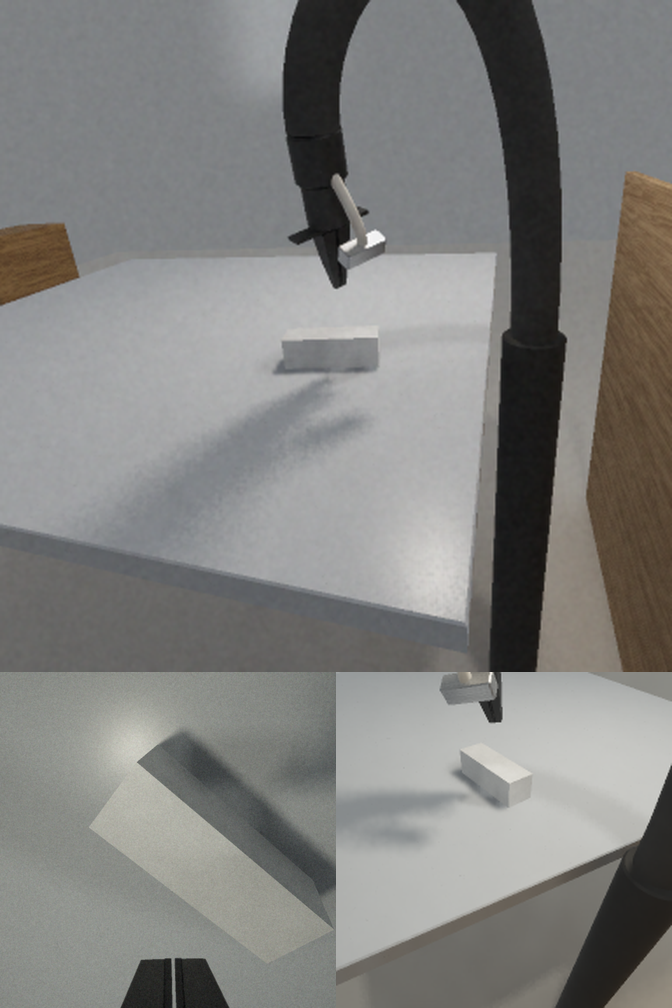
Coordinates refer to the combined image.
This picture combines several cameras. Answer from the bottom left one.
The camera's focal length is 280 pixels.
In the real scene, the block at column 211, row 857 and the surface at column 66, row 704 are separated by 12.9 cm, point to point.
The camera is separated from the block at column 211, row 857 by 14.9 cm.
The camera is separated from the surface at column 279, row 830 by 18.3 cm.
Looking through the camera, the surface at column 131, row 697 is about 16.1 cm away.
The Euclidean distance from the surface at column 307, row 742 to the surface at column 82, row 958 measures 28.6 cm.
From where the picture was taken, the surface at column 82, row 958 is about 29.5 cm away.
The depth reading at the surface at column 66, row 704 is 17.0 cm.
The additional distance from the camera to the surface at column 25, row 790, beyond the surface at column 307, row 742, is 5.0 cm.
